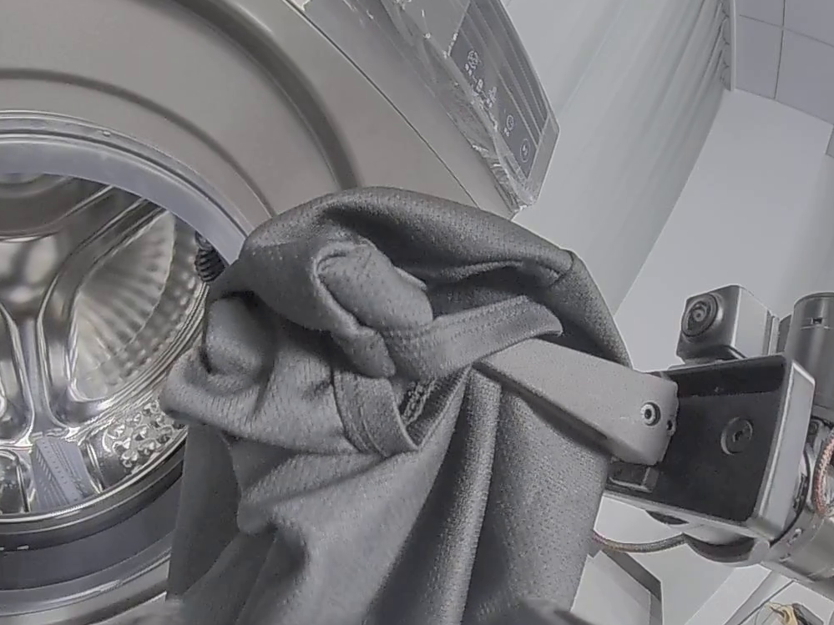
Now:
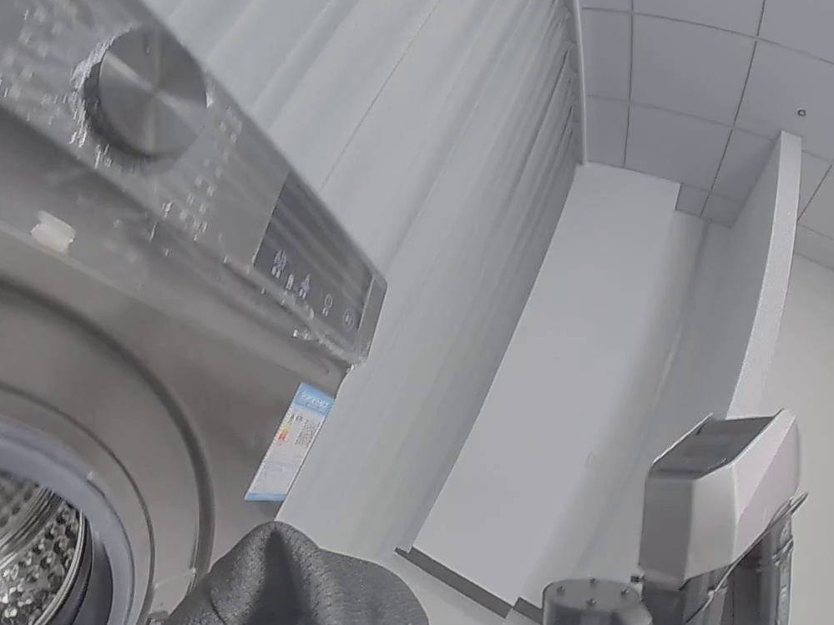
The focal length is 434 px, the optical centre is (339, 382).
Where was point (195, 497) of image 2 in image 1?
hidden
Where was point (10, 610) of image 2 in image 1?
[129, 454]
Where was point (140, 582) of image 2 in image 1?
hidden
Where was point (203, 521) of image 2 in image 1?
hidden
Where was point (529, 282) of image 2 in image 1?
[667, 209]
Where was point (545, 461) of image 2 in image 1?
hidden
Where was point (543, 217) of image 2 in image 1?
[687, 140]
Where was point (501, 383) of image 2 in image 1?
[626, 313]
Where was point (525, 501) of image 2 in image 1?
hidden
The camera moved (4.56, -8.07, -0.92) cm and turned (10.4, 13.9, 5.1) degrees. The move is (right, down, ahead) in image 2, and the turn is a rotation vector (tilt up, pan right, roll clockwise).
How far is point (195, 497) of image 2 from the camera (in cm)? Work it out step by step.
Match in image 1: hidden, so can't triangulate
Depth by eye ≈ 31.9 cm
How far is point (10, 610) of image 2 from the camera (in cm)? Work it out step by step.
Match in image 1: (129, 454)
Lens distortion: too large to triangulate
Depth by eye ≈ 43.1 cm
